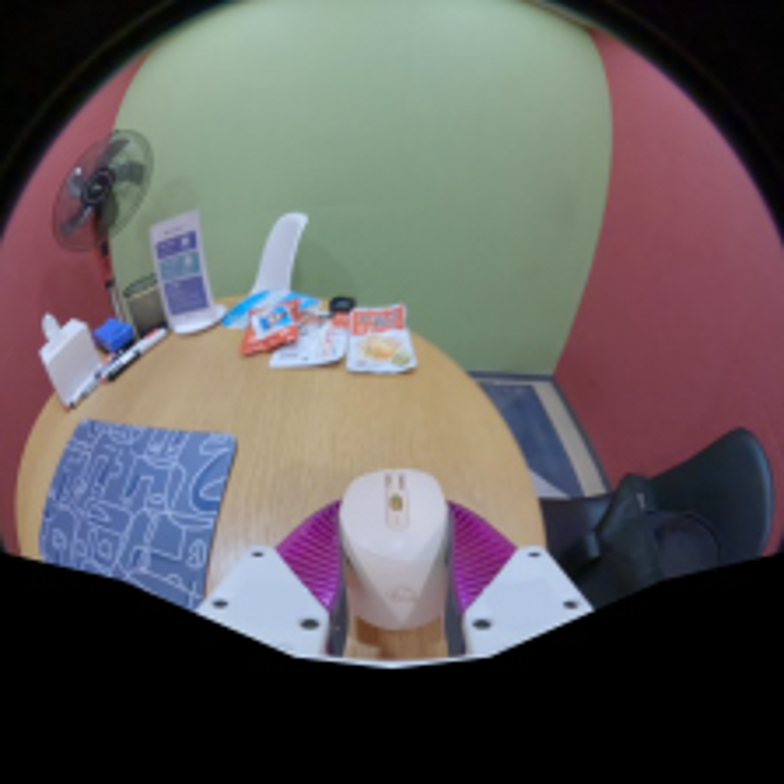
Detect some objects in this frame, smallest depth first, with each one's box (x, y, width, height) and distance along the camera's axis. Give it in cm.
1. white sign stand: [150, 210, 74, 122], 34.3 cm
2. red snack packet: [242, 301, 59, 56], 39.0 cm
3. white chair: [252, 214, 56, 80], 81.1 cm

